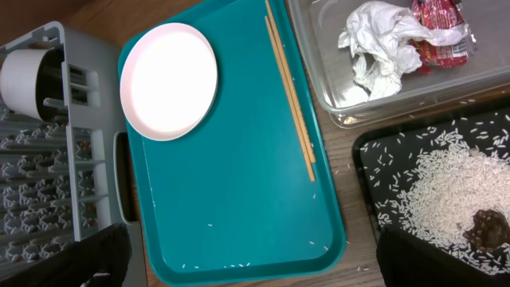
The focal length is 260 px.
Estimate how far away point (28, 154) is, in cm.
49.7
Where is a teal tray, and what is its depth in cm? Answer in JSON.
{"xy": [221, 178], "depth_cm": 38.5}
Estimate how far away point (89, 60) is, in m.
0.411
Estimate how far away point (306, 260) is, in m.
0.336
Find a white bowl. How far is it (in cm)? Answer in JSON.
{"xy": [169, 79], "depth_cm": 42.3}
